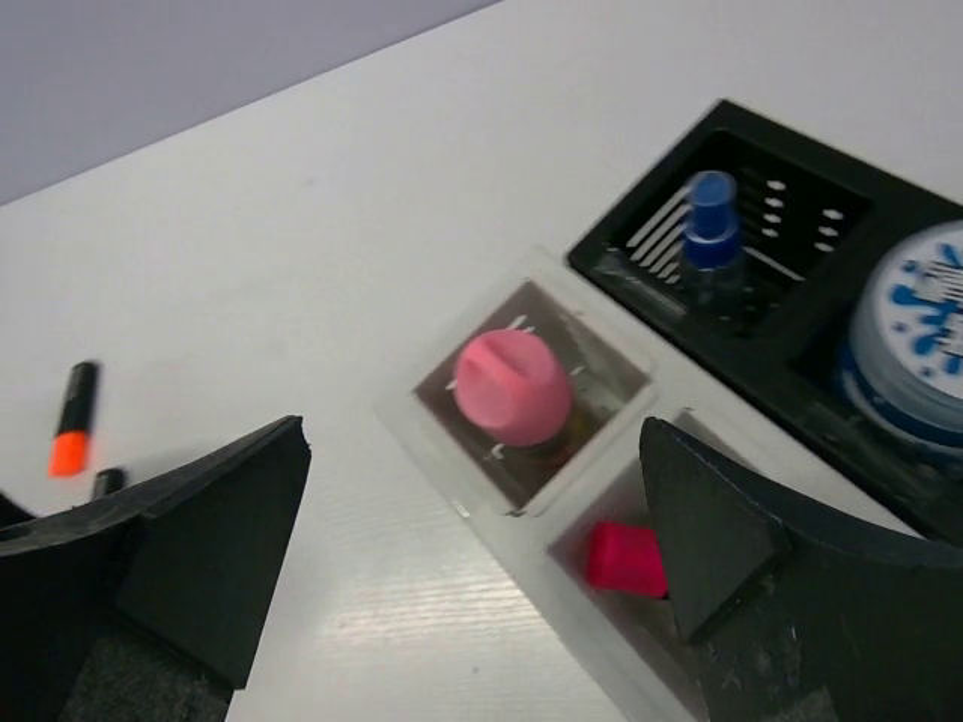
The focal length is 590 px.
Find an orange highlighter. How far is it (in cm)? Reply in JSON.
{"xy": [71, 442], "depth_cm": 49.0}
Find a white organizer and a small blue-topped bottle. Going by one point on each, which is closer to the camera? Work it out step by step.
White organizer: at (533, 522), depth ≈ 22.2 cm
Small blue-topped bottle: at (713, 259), depth ≈ 24.9 cm
Depths: 22.2 < 24.9
Answer: white organizer
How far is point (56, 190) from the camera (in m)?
0.68
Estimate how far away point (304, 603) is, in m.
0.38
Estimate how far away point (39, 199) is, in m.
0.69
